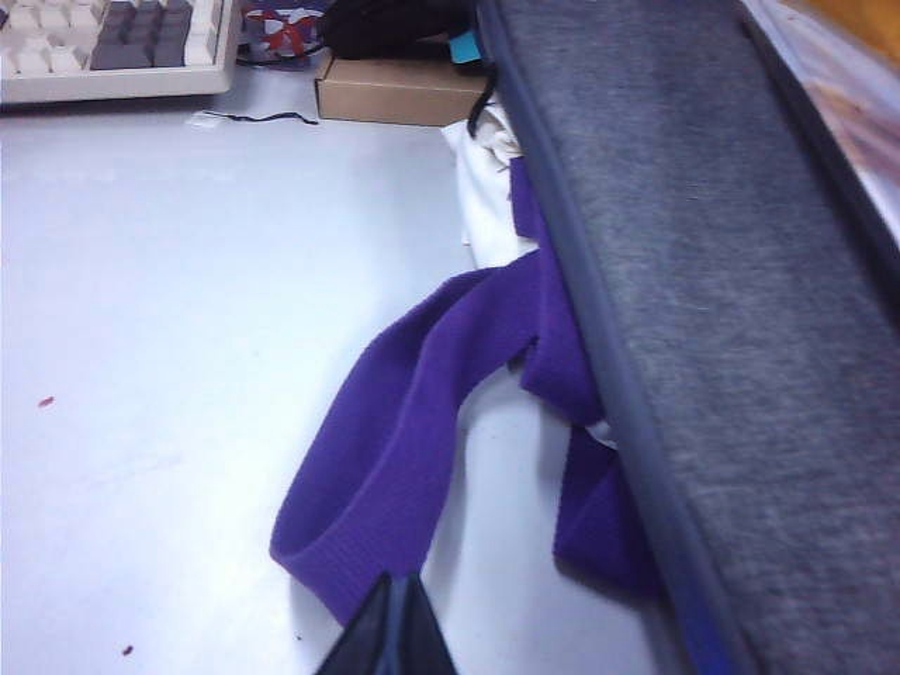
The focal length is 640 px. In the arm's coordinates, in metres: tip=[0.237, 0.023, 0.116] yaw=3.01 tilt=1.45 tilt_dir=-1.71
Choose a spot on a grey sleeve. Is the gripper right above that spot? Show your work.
Grey sleeve: at (705, 281)
Going straight down, the gripper lands: below the picture
Gap right in the picture ≈ 0.088 m
Gap up in the picture ≈ 0.124 m
Picture right, in the arm's axes = (cos(yaw), sin(yaw)) = (cos(3.01), sin(3.01)) = (-0.991, 0.131)
Picture up, in the arm's axes = (-sin(yaw), cos(yaw)) = (-0.131, -0.991)
Move = gap right · picture right + gap up · picture up = 0.088 · (-0.991, 0.131) + 0.124 · (-0.131, -0.991) = (-0.103, -0.111) m
New position = tip + move = (0.237, 0.023) + (-0.103, -0.111) = (0.134, -0.088) m
Distance to move = √((-0.103)² + (-0.111)²) = 0.151 m
Lined up (within 0.02 m)? 0.151 ≥ 0.02, so no
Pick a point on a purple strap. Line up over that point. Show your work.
Purple strap: at (409, 435)
Going straight down, the gripper lands: below the picture
Gap right in the picture ≈ -0.006 m
Gap up in the picture ≈ 0.094 m
Picture right, in the arm's axes = (cos(yaw), sin(yaw)) = (cos(3.01), sin(3.01)) = (-0.991, 0.131)
Picture up, in the arm's axes = (-sin(yaw), cos(yaw)) = (-0.131, -0.991)
Move = gap right · picture right + gap up · picture up = -0.006 · (-0.991, 0.131) + 0.094 · (-0.131, -0.991) = (-0.006, -0.094) m
New position = tip + move = (0.237, 0.023) + (-0.006, -0.094) = (0.231, -0.071) m
Distance to move = √((-0.006)² + (-0.094)²) = 0.094 m
Lined up already (within 0.02 m)? 0.094 ≥ 0.02, so no
